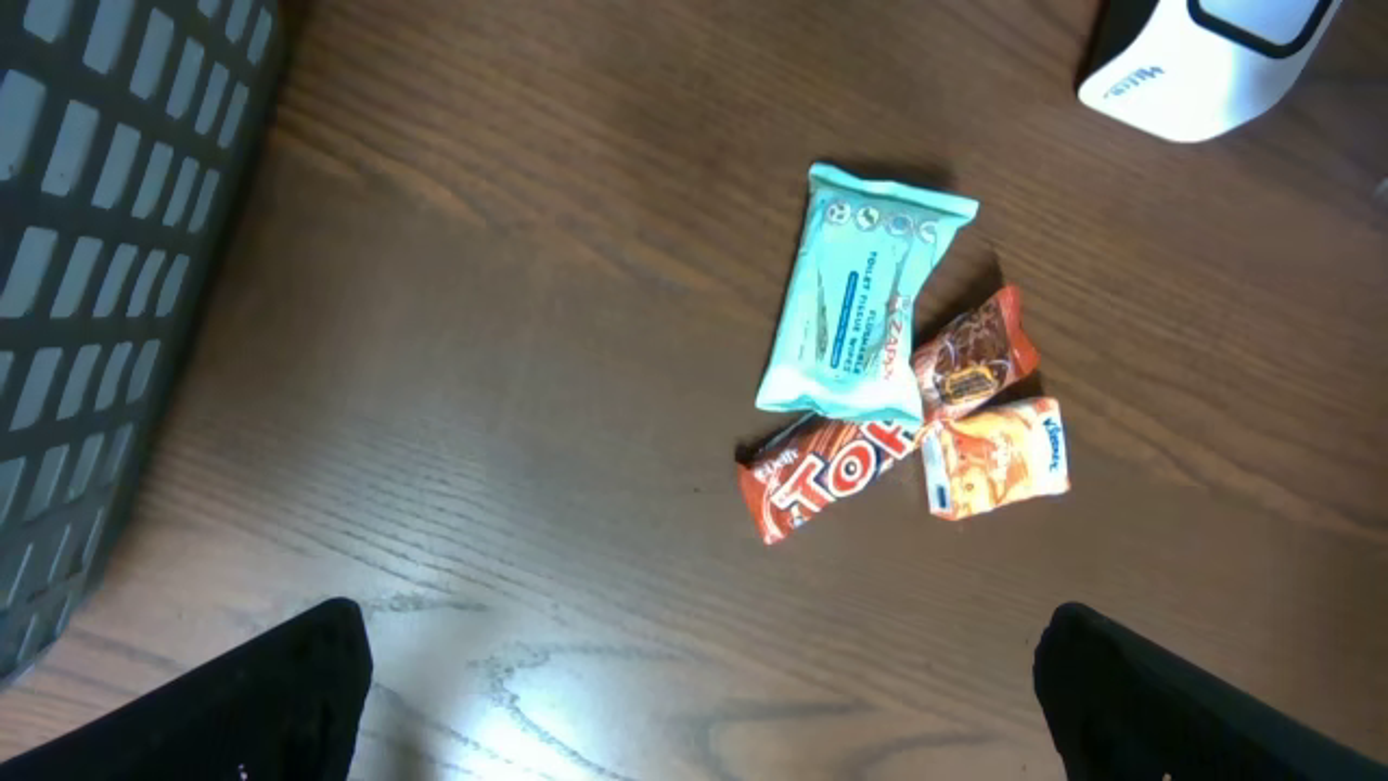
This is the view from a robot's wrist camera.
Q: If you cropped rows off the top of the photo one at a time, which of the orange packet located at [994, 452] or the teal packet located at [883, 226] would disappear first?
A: The teal packet.
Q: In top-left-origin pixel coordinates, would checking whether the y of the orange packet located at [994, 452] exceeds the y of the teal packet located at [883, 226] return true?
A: Yes.
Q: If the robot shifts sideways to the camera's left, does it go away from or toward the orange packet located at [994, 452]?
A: Away from.
